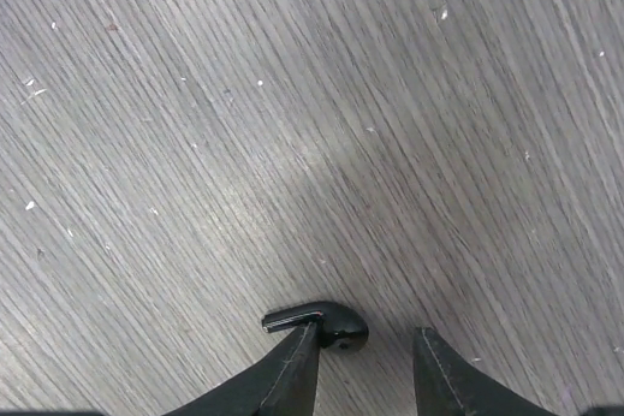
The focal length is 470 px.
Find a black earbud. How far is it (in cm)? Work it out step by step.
Location: (343, 327)
Edges: (265, 317), (367, 330)
Size in the image = √((367 − 265)² + (330 − 317)²) = 103 px
Physical size ≈ 3.3 cm
Depth = focal length × physical size / size in the image = 470 × 3.3 / 103 = 15.1 cm
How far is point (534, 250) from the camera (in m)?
0.144
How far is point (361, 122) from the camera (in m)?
0.133
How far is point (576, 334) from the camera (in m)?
0.153
